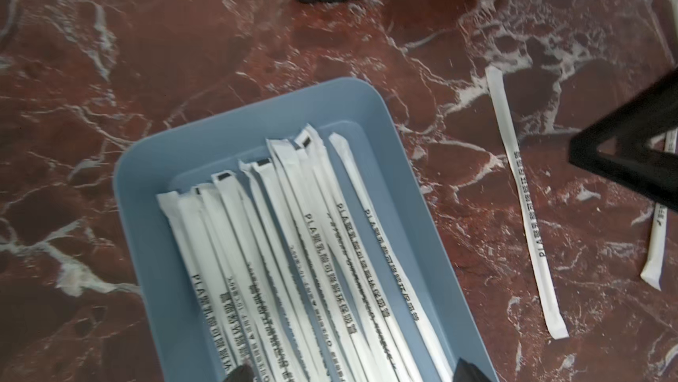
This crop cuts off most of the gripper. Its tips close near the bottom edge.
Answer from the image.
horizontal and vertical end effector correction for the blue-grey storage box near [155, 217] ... left by 141 mm and up by 6 mm
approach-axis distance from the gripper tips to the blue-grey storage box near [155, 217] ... 109 mm
